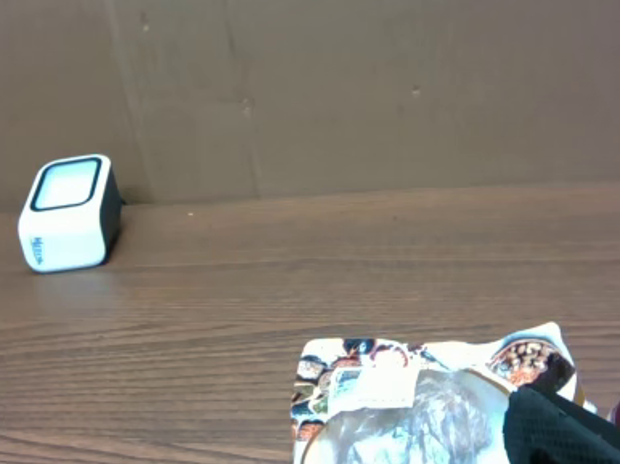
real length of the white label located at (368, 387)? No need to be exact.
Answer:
45 millimeters or so.
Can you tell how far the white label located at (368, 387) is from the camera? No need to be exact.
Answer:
Looks like 278 millimeters.
